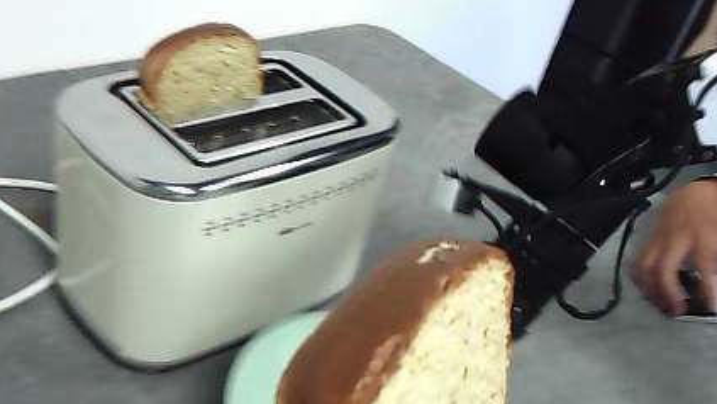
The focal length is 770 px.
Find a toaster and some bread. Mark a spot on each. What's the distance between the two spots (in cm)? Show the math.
Toaster: pixel (214, 226), depth ≈ 51.0 cm
Bread: pixel (202, 70), depth ≈ 55.6 cm
Gap across the image ≈ 11.8 cm
Depth gap = 55.6 - 51.0 = 4.6 cm
Straight-line distance = √(gap across the image² + depth gap²) = √(11.8² + 4.6²) = 12.7 cm
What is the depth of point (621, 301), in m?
0.804
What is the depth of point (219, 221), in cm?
51.1
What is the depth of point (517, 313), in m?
0.553
